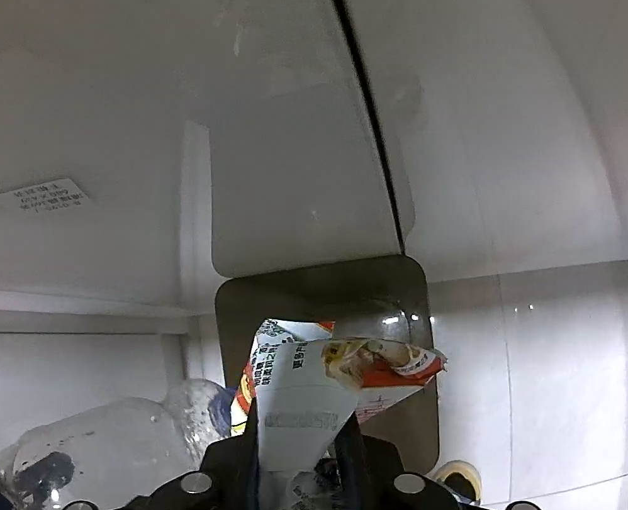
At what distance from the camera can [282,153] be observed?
139 mm

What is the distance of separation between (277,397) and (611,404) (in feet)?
2.440

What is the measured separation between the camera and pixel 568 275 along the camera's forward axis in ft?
1.934

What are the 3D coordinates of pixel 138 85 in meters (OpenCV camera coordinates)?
(-0.043, -0.045, 0.085)

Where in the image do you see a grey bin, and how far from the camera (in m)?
(416, 432), 0.308 m

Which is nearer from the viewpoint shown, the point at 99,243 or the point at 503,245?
the point at 99,243

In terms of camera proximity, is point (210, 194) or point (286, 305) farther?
point (286, 305)

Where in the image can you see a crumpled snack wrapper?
(306, 407)

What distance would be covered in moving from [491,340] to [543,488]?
1.027ft

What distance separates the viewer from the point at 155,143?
115mm

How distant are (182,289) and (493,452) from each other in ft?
1.913

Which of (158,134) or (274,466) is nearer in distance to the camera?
(274,466)

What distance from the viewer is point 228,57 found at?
8.3 cm

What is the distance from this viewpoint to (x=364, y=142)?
136 millimetres

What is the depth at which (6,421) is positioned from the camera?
1.042 feet

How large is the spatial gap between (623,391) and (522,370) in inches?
9.19

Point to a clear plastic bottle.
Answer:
[95,457]

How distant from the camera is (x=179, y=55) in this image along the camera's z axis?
3.08 inches

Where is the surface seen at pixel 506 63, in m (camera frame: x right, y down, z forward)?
(0.053, -0.055, 0.088)

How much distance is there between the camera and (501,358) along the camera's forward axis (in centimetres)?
60.0
